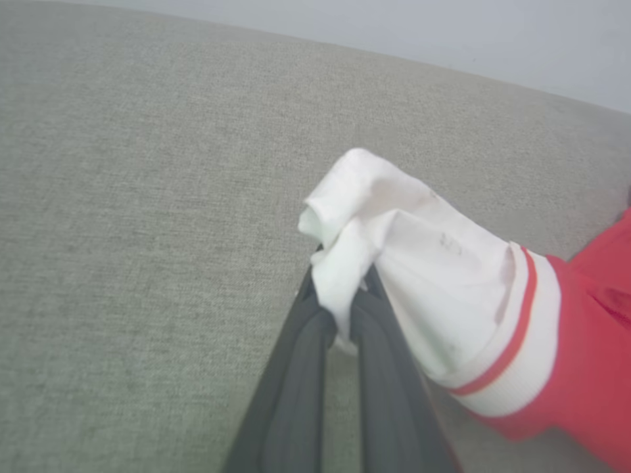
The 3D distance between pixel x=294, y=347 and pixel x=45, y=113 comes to 24.4 cm.
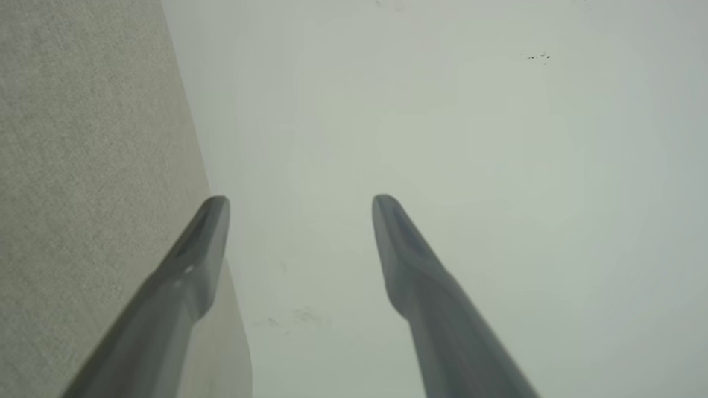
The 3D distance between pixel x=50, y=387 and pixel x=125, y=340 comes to 17.4 cm.
